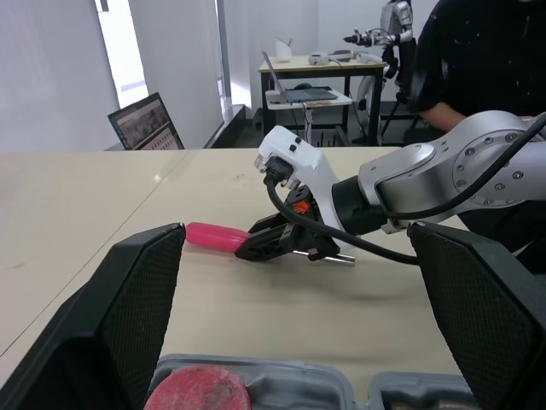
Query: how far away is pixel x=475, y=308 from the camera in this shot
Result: Maybe 7.0 centimetres.
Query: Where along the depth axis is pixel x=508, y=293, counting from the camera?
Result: Maybe 6.1 centimetres.
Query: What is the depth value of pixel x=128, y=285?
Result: Estimated at 6.5 centimetres.
